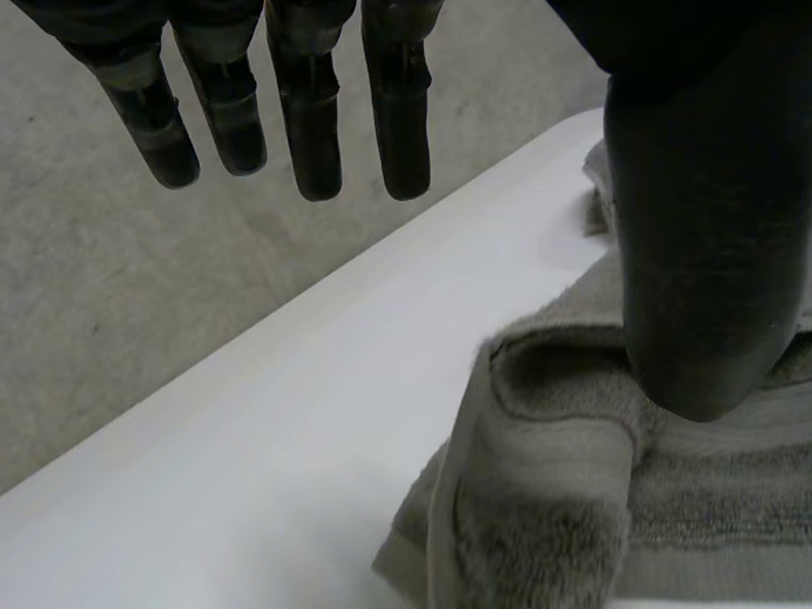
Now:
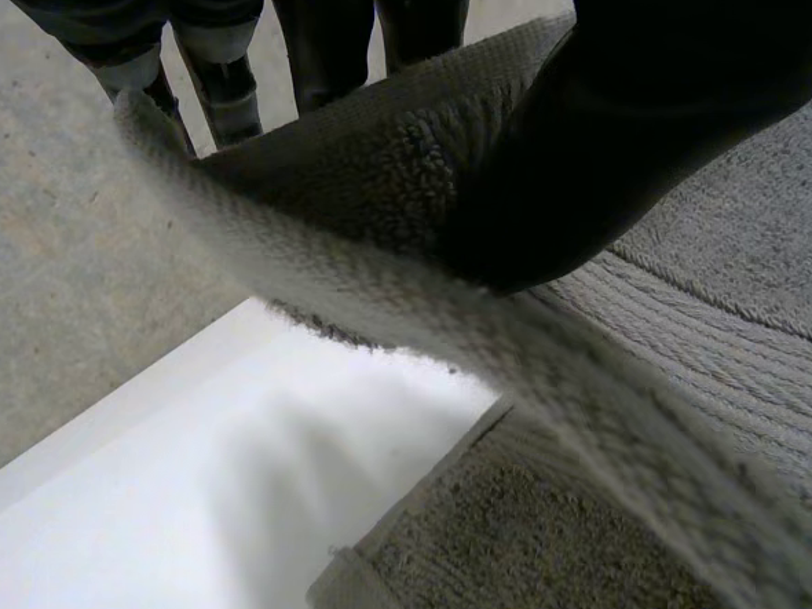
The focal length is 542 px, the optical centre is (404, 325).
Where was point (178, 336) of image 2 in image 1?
[100, 420]
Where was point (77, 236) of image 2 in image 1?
[15, 343]
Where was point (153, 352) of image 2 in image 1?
[78, 434]
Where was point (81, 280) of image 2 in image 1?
[17, 378]
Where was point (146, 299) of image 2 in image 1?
[73, 391]
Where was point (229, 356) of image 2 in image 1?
[135, 446]
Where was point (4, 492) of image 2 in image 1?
out of view
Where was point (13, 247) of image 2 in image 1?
out of view
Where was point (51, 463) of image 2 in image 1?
out of view
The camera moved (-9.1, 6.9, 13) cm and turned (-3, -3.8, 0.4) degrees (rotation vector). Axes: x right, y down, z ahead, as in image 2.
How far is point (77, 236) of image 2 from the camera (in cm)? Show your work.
Same point in image 1: (15, 343)
Lens distortion: small
With the camera's turn undone = (15, 343) rotated by (3, 3.8, -0.4) degrees = (67, 317)
Parallax in y = 317 - 236 = 81 px
Pixels from centre = 317 - 325 = -8 px
Depth = (focal length * move down - pixels from centre * move ahead) / parallax = (542 * 6.9 - (-8) * 13) / 81 = (3739.8 - (-104)) / 81 = 3843.8 / 81 = 47.5 cm
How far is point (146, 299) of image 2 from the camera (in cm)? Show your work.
Same point in image 1: (73, 391)
Lens distortion: small
With the camera's turn undone = (73, 391) rotated by (3, 3.8, -0.4) degrees = (122, 363)
Parallax in y = 363 - 299 = 64 px
Pixels from centre = 363 - 325 = 38 px
Depth = (focal length * move down - pixels from centre * move ahead) / parallax = (542 * 6.9 - 38 * 13) / 64 = (3739.8 - 494) / 64 = 3245.8 / 64 = 50.7 cm
